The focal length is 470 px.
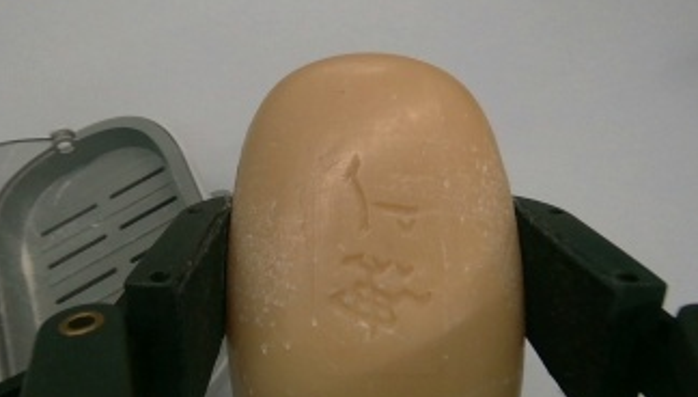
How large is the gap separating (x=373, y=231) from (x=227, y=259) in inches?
1.11

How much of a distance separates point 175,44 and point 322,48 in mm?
96

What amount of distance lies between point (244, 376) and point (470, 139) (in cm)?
5.7

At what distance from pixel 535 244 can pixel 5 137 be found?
0.275 m

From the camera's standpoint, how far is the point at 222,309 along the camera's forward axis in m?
0.083

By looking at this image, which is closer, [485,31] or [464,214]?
[464,214]

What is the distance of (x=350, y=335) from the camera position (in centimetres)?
7.0

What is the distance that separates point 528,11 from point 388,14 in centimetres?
10.7

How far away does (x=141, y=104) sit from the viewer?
0.872ft

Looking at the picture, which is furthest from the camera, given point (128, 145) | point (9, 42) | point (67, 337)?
point (9, 42)

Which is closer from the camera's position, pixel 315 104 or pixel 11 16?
pixel 315 104

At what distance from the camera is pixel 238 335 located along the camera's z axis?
0.078 meters

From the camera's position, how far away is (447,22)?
0.339 metres

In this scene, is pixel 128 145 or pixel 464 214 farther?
pixel 128 145

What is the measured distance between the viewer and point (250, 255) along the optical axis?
0.259 feet

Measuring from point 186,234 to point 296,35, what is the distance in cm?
26.3

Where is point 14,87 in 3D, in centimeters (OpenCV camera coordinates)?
(-19.9, -6.6, 26.4)

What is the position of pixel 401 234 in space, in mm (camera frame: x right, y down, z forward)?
(8, 6, 76)

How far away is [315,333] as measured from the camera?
7.1 centimetres

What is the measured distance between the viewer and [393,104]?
0.280ft

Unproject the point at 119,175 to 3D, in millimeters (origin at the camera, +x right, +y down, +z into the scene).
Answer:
(-97, -10, 192)

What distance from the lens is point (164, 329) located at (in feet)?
0.212

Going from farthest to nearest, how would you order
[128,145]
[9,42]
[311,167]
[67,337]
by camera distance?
[9,42]
[128,145]
[311,167]
[67,337]
